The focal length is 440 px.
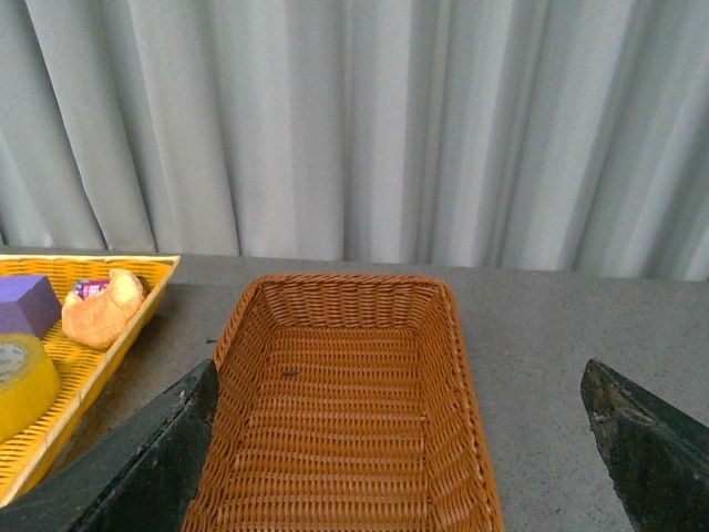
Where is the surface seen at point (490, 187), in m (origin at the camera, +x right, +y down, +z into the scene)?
(0.196, -0.122, 0.641)

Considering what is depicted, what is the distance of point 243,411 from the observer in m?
0.42

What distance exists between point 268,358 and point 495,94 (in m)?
0.44

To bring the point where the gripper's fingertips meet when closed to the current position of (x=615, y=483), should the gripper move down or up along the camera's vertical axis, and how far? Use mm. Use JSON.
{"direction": "down", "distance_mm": 20}

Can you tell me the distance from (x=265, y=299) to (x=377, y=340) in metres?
0.14

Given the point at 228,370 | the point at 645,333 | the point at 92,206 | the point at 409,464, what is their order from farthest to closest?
the point at 92,206
the point at 645,333
the point at 228,370
the point at 409,464

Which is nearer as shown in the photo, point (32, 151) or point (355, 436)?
point (355, 436)

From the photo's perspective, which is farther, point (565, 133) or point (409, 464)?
point (565, 133)

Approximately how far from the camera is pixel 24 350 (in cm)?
43.3

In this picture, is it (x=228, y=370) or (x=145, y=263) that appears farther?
(x=145, y=263)

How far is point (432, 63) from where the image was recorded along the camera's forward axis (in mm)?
585

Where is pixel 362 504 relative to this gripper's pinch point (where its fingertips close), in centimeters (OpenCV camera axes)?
(-0.2, 16.3, 24.8)

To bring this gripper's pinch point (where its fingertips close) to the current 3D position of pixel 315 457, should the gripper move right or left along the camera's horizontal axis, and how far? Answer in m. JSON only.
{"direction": "left", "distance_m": 0.043}

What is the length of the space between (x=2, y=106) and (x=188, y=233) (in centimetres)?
29.1

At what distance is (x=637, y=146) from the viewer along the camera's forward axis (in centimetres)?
60.5

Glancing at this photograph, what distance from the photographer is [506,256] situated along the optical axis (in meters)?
0.73

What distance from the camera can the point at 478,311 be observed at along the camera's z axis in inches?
23.40

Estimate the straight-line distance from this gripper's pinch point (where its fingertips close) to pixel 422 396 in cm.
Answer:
36.4

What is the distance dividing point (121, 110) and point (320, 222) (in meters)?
0.33

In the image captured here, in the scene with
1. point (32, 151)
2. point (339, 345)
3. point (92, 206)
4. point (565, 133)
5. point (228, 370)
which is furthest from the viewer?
point (92, 206)

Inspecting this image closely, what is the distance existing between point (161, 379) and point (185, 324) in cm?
10.0

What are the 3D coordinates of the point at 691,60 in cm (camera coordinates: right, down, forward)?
(40.6, -25.4, 52.7)

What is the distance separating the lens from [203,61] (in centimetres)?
57.2

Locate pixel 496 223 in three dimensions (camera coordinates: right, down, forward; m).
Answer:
(0.223, -0.076, 0.695)

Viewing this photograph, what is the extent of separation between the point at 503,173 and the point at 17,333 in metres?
0.67

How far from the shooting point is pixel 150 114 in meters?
0.61

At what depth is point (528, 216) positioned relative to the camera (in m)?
0.68
